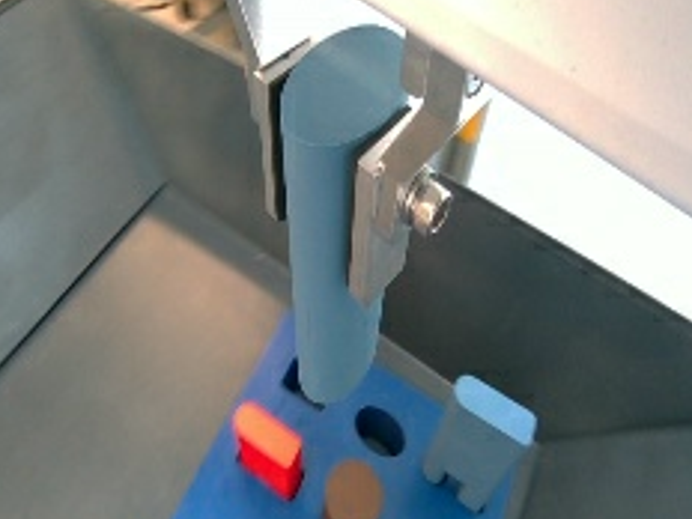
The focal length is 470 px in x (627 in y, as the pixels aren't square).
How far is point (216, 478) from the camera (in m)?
0.38
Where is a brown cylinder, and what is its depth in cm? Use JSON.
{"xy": [353, 490], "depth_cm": 32.9}
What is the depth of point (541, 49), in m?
0.07
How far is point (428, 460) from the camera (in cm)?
37.6
